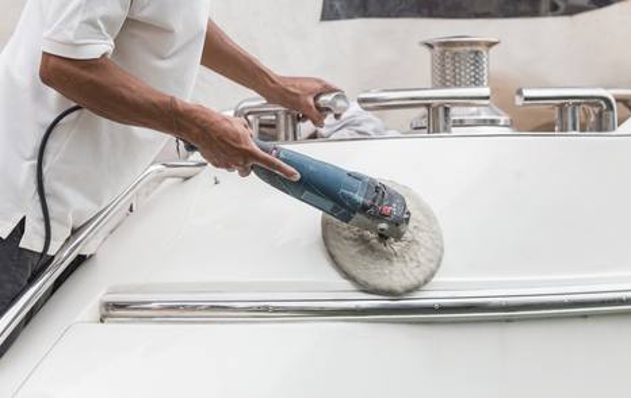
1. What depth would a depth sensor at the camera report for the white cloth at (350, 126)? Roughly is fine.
~3.7m
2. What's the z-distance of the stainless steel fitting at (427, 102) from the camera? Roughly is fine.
~3.3m
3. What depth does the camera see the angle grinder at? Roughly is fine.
~2.9m
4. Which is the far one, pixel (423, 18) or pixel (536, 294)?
pixel (423, 18)
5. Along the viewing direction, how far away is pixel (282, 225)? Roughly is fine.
~3.1m
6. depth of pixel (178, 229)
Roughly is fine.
~3.1m
